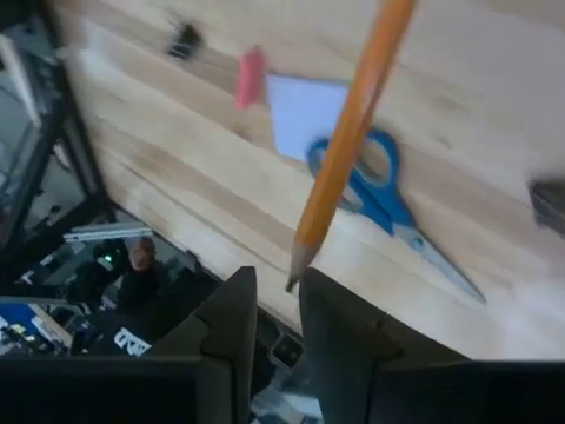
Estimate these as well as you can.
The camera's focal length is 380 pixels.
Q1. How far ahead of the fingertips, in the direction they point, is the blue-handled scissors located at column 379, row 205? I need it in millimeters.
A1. about 194 mm

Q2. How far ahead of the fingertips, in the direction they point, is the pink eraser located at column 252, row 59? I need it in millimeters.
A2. about 218 mm

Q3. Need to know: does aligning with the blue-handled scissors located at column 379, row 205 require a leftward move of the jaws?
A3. no

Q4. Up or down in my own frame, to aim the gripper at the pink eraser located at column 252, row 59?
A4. up

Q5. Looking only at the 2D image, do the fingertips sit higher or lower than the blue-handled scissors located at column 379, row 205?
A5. lower

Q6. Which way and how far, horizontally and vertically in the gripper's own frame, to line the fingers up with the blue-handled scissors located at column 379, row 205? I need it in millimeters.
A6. right 100 mm, down 46 mm

